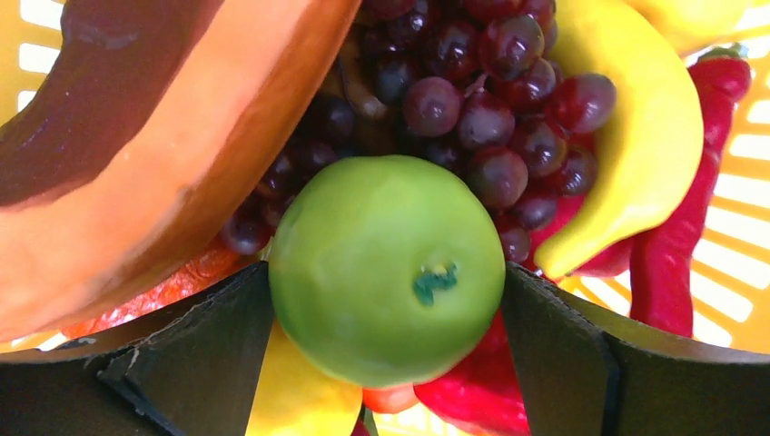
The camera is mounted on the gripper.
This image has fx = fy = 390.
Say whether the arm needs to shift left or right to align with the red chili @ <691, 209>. Right.
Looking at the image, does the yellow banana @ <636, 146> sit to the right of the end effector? Yes.
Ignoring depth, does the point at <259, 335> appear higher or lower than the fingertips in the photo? In the photo, the point at <259, 335> appears lower than the fingertips.
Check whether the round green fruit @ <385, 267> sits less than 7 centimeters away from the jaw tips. Yes.
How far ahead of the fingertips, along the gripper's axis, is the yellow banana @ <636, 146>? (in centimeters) Estimated 3 centimeters.
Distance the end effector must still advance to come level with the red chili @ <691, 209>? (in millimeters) Something like 18 millimeters.
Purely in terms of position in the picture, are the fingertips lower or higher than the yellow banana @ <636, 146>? The fingertips are lower in the picture.
